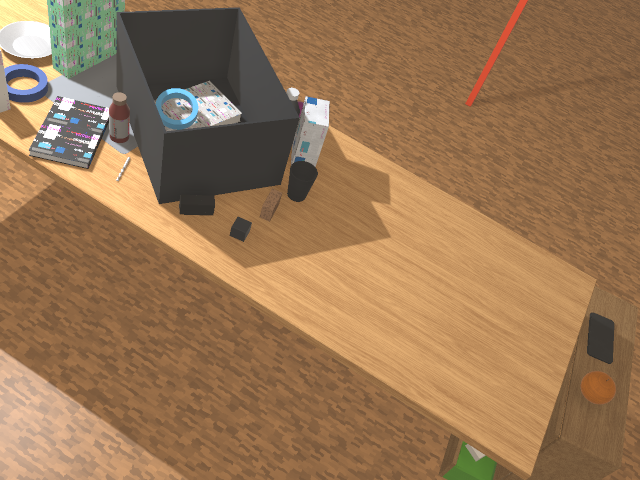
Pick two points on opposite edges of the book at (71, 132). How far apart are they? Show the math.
True size: about 13.2 cm
Edges: (42, 125), (100, 139)
Apparent size = sqrt((100 - 42)^2 + (139 - 125)^2) = 60 px
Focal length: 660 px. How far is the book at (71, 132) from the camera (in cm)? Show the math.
Depth = focal length * true size / apparent size = 660 * 13.2 / 60 = 145.2 cm
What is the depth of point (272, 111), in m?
1.571
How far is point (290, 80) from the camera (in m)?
3.196
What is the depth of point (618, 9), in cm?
447.7
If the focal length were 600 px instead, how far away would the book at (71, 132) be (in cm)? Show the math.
Depth = focal length * true size / apparent size = 600 * 13.2 / 60 = 132.0 cm
